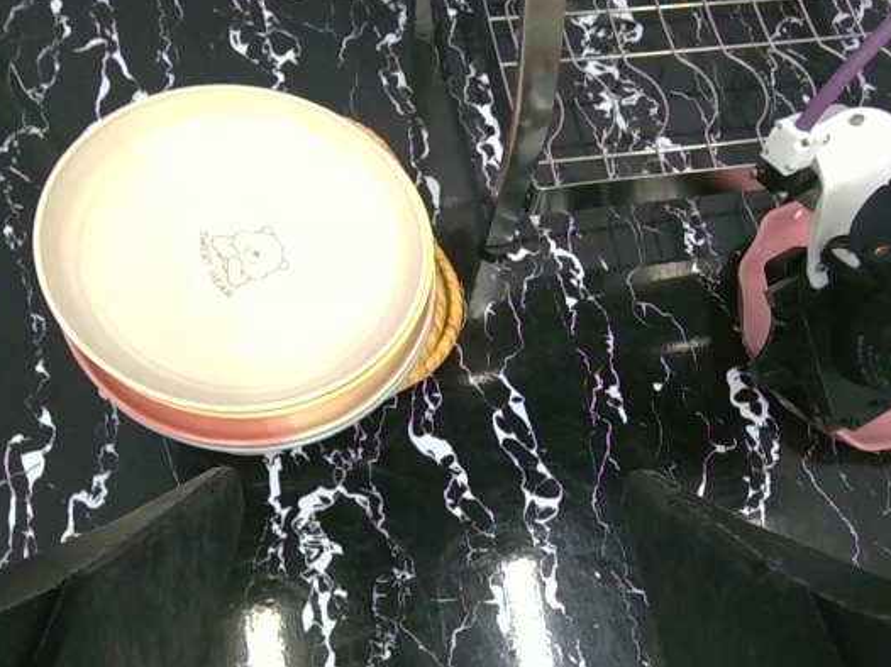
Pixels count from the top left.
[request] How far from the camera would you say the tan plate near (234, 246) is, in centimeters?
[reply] 36.2 centimeters
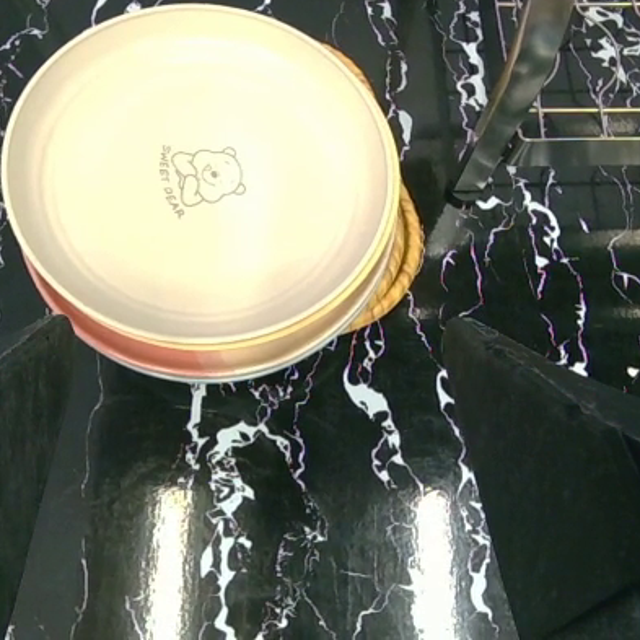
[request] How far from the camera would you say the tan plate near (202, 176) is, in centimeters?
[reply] 34.1 centimeters
